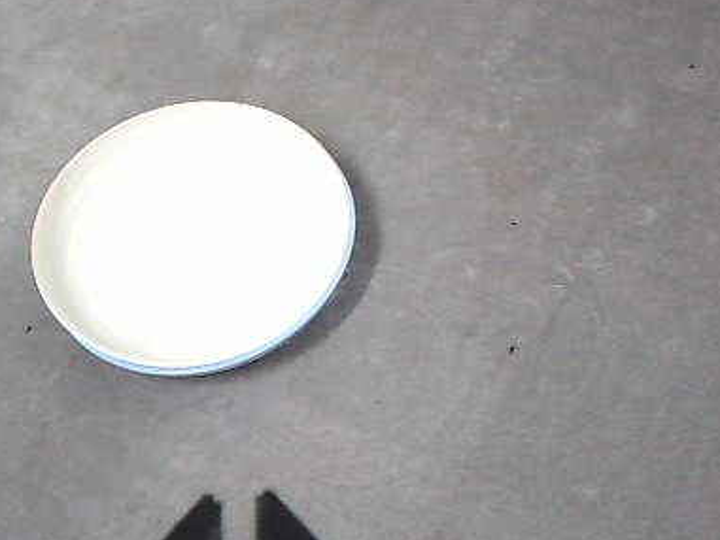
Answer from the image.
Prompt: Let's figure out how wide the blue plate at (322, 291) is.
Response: about 19.9 cm

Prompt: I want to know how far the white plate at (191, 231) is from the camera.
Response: about 54.8 cm

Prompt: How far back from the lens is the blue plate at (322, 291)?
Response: about 49.9 cm

